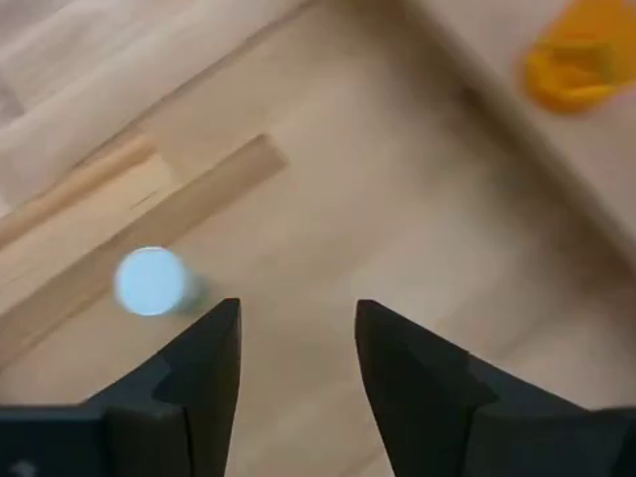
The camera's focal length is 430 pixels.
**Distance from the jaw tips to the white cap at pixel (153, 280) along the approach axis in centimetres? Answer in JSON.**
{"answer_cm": 5.2}

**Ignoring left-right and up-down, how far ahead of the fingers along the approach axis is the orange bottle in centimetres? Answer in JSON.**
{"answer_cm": 8.7}

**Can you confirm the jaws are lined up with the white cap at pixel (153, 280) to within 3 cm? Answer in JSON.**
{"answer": false}

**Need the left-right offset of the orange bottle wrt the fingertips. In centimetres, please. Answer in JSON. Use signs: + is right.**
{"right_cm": 12.7}

